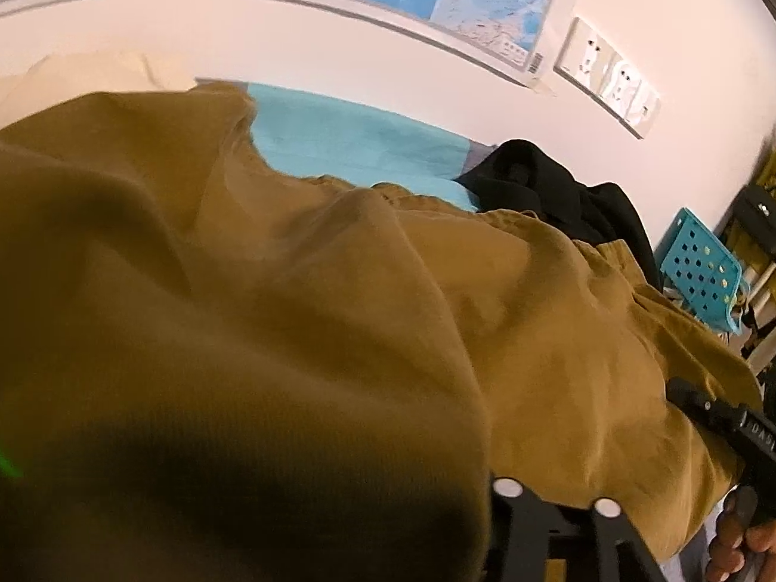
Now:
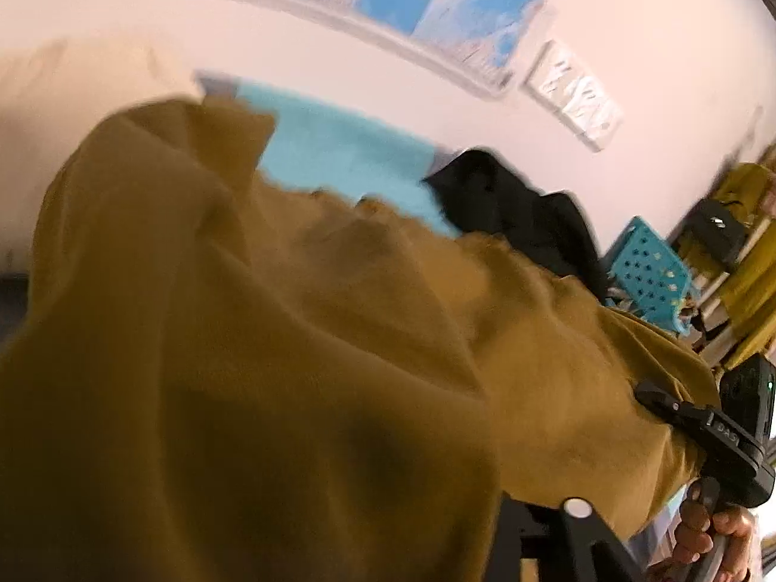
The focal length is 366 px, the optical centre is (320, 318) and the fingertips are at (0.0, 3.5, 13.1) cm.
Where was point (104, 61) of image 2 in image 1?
[80, 72]
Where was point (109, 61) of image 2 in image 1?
[86, 71]
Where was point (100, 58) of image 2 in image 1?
[82, 69]
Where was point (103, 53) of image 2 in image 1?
[87, 65]
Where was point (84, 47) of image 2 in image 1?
[69, 61]
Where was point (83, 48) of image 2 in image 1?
[67, 62]
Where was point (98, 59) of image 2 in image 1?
[80, 70]
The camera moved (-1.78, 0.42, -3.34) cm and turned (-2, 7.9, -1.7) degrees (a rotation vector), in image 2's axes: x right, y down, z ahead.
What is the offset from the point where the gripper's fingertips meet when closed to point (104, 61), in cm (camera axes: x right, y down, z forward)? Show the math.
Match in image 1: (80, 72)
Lens distortion: too large to triangulate
Depth ≈ 14.7 cm
Right of the camera ≈ -12.7 cm
Down from the camera ≈ -15.2 cm
Offset = (right, down, depth) − fingertips = (-12.7, -15.2, 14.7) − (0.0, 3.5, 13.1) = (-12.7, -18.7, 1.6) cm
Between the fingers? no
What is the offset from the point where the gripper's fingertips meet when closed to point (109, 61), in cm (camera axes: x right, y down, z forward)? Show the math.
Match in image 1: (86, 71)
Lens distortion: too large to triangulate
Depth ≈ 15.1 cm
Right of the camera ≈ -12.7 cm
Down from the camera ≈ -15.5 cm
Offset = (right, down, depth) − fingertips = (-12.7, -15.5, 15.1) − (0.0, 3.5, 13.1) = (-12.7, -19.0, 2.0) cm
Between the fingers? no
